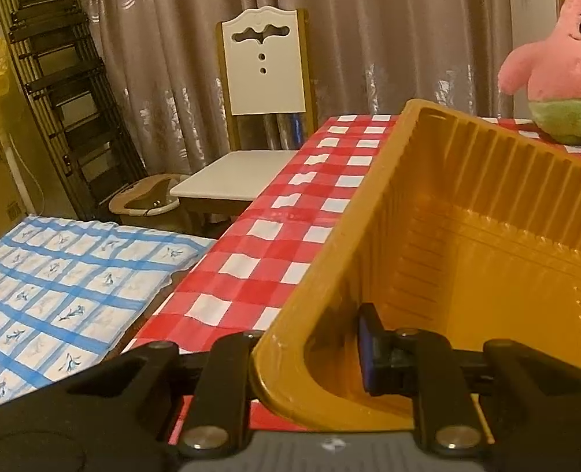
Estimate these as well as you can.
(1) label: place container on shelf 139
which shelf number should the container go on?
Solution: shelf 139
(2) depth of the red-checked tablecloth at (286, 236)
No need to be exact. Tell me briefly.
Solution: 0.39 metres or so.
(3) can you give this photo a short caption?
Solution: gripper at a container's rim
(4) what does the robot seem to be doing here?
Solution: it seems to be gripping or moving a yellow-orange container by its edge.
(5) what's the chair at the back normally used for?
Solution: it's for sitting on.
